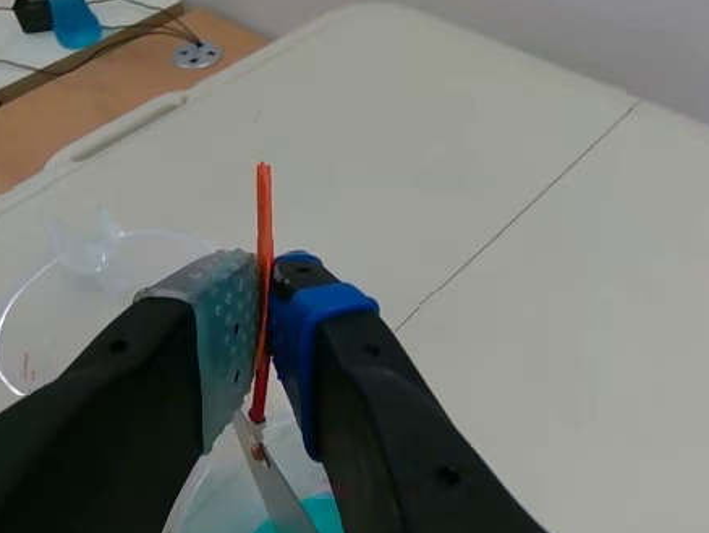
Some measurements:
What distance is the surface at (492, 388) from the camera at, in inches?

12.9 inches.

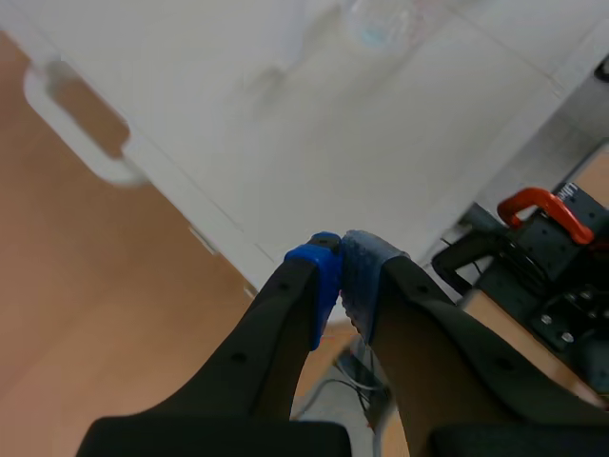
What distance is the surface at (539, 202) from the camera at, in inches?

18.8 inches.

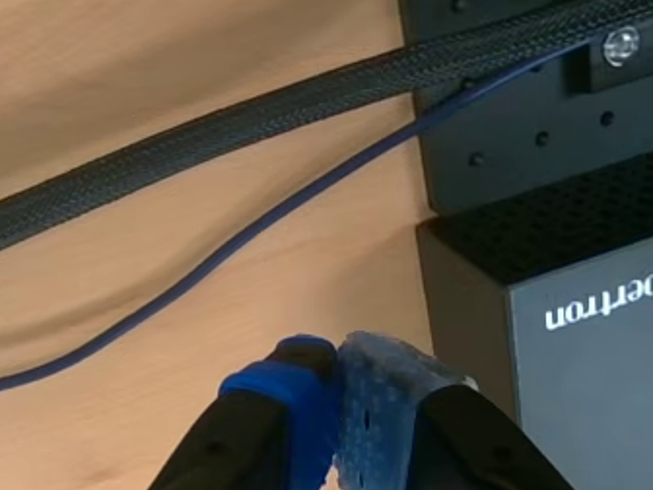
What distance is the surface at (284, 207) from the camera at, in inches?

12.0 inches.

